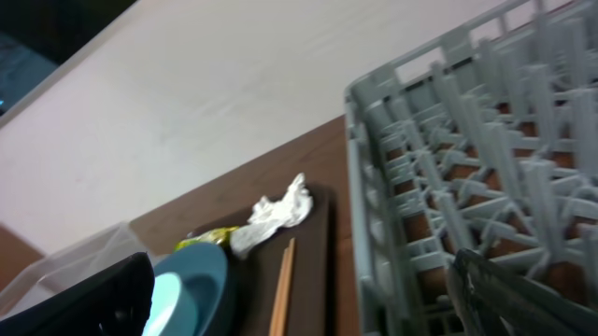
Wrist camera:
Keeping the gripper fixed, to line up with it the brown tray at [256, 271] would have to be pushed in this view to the right.
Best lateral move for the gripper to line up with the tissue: left.
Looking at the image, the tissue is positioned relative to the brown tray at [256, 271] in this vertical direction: up.
